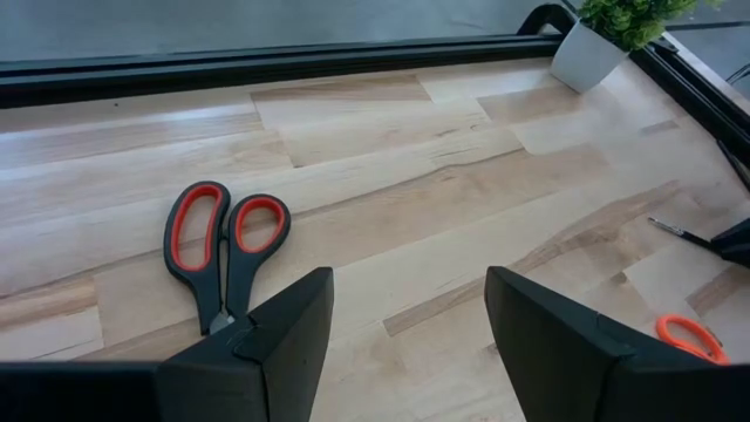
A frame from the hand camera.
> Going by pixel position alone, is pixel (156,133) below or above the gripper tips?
Pixel (156,133) appears above the gripper tips in the picture.
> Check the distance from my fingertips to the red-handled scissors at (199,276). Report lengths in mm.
I estimate 161 mm.
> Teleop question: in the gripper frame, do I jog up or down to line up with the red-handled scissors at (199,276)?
It's down in the gripper's frame.
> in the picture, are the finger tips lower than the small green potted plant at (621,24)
Yes.
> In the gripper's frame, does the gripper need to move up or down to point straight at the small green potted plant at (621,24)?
Move the gripper up.
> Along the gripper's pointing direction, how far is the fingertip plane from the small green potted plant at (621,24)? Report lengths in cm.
Approx. 35 cm.
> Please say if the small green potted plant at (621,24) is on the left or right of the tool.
Easy: right.
